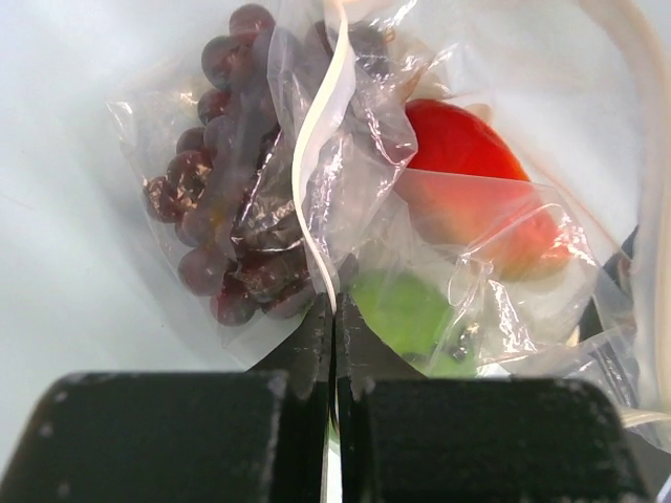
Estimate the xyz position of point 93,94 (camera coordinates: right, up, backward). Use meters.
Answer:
(-0.116, 0.076, -0.189)

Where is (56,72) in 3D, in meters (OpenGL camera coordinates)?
(-0.131, 0.084, -0.184)

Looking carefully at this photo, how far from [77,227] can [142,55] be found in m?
0.09

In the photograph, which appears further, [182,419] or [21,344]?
[21,344]

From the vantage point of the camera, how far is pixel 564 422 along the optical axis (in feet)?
0.10

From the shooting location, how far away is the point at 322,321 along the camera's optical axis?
113 mm

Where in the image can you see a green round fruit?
(404, 309)

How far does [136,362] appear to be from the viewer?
18.8 cm

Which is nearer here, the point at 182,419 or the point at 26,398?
the point at 182,419

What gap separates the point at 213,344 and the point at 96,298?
57 millimetres

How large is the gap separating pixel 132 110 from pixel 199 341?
116mm

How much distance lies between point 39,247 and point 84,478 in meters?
0.19

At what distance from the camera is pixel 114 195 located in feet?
0.62

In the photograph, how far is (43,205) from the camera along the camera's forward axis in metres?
0.18

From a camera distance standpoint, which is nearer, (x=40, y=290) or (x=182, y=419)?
(x=182, y=419)

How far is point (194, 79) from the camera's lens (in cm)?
20.3

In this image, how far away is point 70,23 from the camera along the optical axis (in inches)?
7.38

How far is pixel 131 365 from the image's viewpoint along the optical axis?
0.613 ft

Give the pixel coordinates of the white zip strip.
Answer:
(299, 173)
